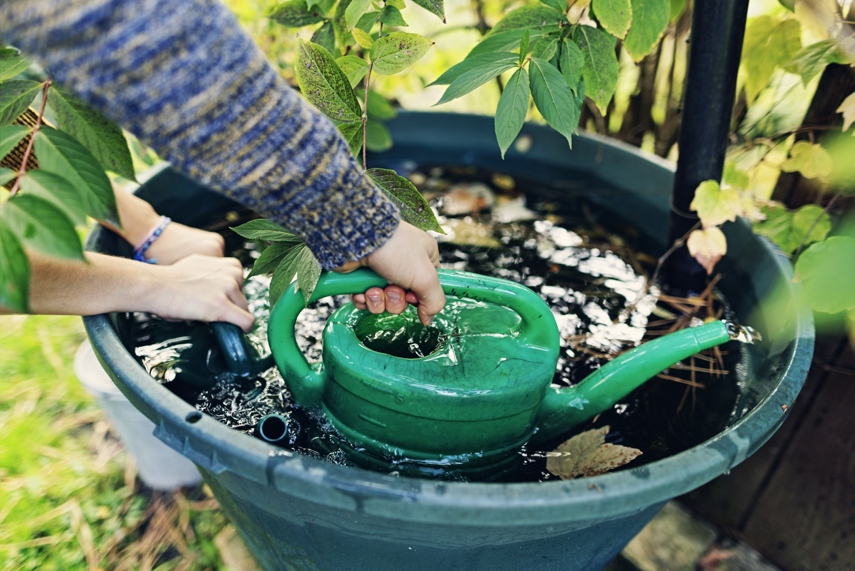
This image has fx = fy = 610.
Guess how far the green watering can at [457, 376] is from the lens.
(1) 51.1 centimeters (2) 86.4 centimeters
(1)
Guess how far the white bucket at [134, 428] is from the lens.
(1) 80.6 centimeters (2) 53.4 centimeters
(1)
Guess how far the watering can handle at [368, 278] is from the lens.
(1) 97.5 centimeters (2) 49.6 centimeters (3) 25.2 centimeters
(2)
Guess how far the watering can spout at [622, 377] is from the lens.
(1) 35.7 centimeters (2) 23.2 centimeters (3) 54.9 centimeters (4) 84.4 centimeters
(3)
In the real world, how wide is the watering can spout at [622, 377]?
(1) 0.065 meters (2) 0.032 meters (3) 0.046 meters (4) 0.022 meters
(2)
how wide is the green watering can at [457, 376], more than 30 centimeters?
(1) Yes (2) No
(2)
